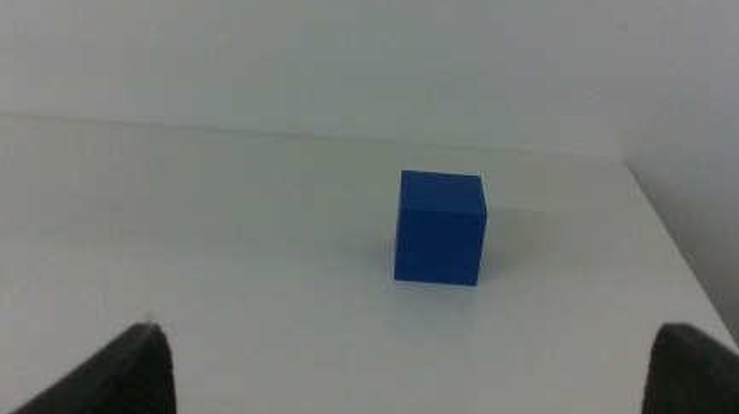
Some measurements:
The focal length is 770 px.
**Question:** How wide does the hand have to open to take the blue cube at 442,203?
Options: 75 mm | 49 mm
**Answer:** 49 mm

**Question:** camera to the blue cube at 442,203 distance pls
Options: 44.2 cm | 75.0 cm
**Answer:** 44.2 cm

